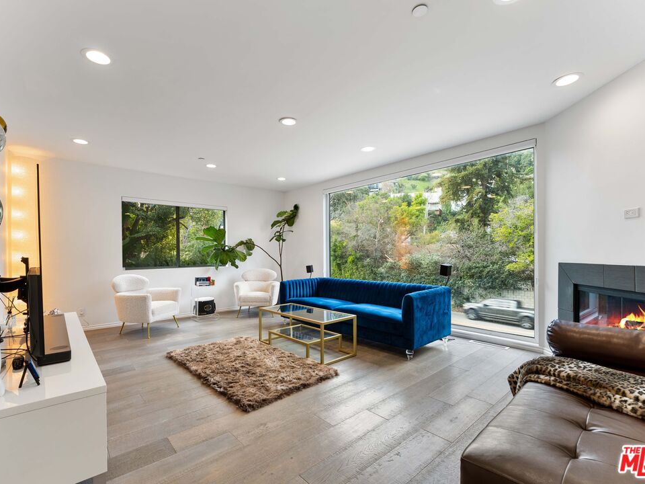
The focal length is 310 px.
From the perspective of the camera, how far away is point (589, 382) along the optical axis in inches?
63.0

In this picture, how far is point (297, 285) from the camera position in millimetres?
5233

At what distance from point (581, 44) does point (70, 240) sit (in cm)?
621

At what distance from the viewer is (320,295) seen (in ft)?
18.1

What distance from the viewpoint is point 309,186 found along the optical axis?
261 inches

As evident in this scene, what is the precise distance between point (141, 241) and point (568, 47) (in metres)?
5.98

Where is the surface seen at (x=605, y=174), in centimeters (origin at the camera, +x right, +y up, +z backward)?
(250, 60, -283)

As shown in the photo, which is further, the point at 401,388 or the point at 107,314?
the point at 107,314

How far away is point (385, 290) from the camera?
14.9 feet

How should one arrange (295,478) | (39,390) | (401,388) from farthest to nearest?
(401,388) → (295,478) → (39,390)

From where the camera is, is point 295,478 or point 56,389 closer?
point 56,389

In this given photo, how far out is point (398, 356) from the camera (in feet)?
11.8

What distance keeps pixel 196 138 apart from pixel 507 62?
126 inches

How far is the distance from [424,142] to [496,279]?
2008mm

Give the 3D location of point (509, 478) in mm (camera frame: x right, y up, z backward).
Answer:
(614, -779, -1039)

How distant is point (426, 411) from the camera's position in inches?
92.9

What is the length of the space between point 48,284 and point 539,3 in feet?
20.1

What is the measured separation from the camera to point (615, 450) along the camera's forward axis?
1157 millimetres

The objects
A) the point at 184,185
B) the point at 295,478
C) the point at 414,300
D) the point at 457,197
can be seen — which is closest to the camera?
the point at 295,478

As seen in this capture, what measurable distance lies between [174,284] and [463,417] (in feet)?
16.4

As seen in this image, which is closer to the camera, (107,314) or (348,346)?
(348,346)

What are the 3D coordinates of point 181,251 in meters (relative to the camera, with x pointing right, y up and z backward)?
(-2.69, -0.17, -5.75)

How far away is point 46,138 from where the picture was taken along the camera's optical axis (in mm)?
3591
